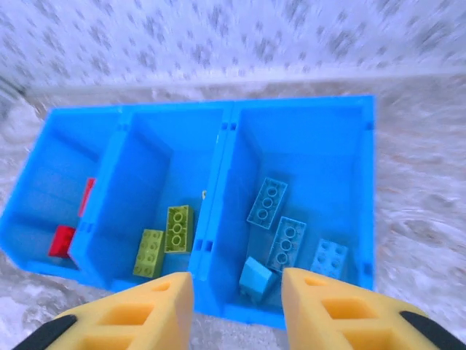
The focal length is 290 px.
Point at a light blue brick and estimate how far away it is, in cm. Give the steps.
Pixel: (329, 264)
Opposite edges: (315, 254), (345, 263)
Size in pixels = sqrt((345 - 315)^2 + (263 - 254)^2) = 31 px
True size: about 3.4 cm
Depth = focal length * true size / size in pixels = 290 * 3.4 / 31 = 31.8 cm
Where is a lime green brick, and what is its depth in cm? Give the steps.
Pixel: (178, 242)
Opposite edges: (178, 252), (180, 206)
Size in pixels = sqrt((180 - 178)^2 + (252 - 206)^2) = 46 px
True size: about 6.3 cm
Depth = focal length * true size / size in pixels = 290 * 6.3 / 46 = 39.7 cm
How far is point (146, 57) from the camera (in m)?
0.528
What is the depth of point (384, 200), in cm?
35.1
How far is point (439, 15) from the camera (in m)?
0.354
